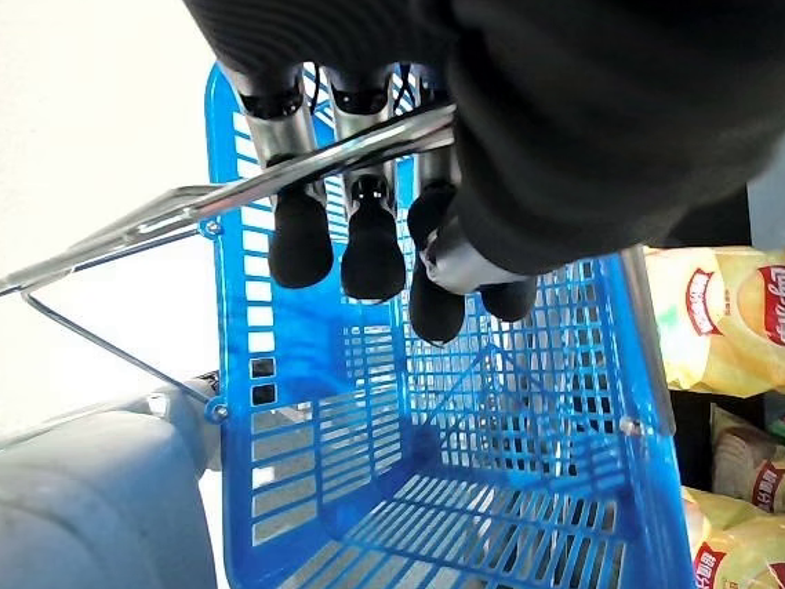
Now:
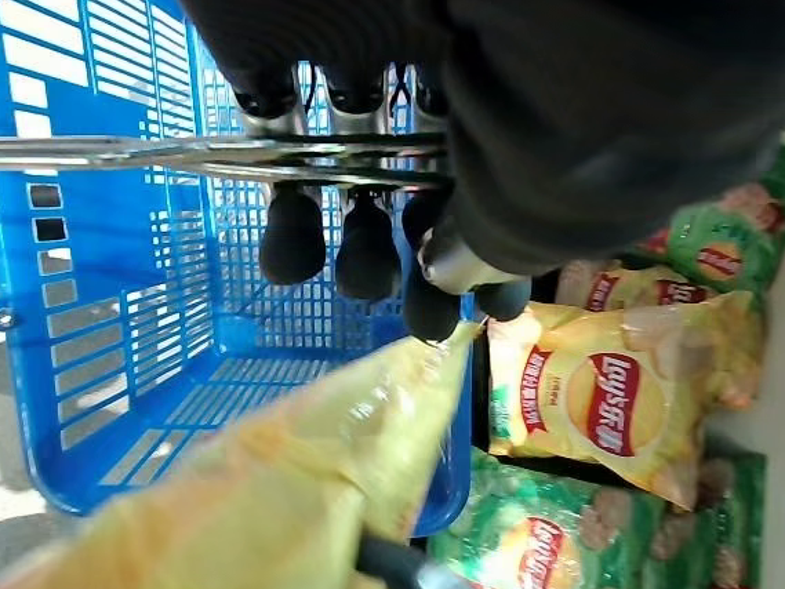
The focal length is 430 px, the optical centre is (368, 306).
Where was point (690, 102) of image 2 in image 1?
on the gripper
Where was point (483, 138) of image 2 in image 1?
on the gripper
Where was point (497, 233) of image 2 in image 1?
on the gripper
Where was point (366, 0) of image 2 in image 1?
on the gripper
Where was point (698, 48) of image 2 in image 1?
on the gripper
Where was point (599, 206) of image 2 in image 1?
on the gripper
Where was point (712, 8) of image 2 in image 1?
on the gripper
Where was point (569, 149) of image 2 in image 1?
on the gripper
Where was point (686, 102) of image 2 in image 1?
on the gripper
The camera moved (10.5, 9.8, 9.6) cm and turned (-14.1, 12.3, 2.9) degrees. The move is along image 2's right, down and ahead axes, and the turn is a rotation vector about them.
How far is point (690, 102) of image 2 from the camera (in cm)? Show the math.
Match in image 1: it moves with the camera, so can't triangulate
Depth ≈ 4.9 cm
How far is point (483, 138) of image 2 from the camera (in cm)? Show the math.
Match in image 1: it moves with the camera, so can't triangulate
Depth ≈ 6.6 cm
